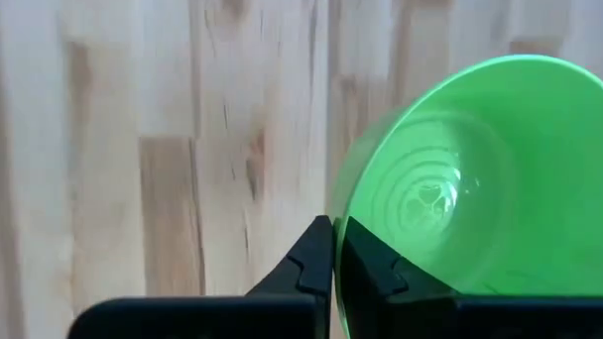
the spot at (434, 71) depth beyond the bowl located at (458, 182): 3.2 inches.
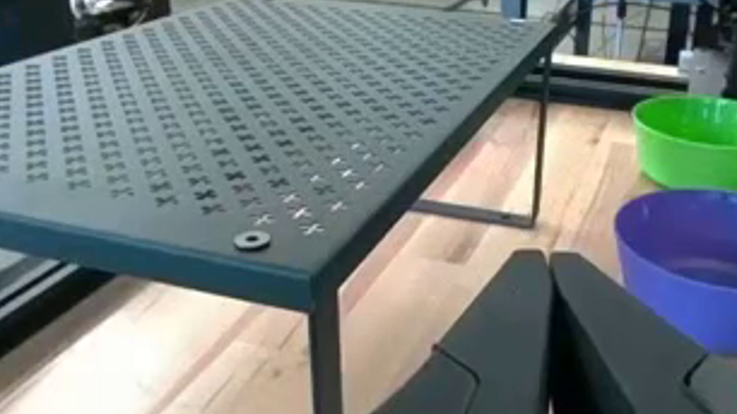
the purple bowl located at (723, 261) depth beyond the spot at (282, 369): 2.3 inches.
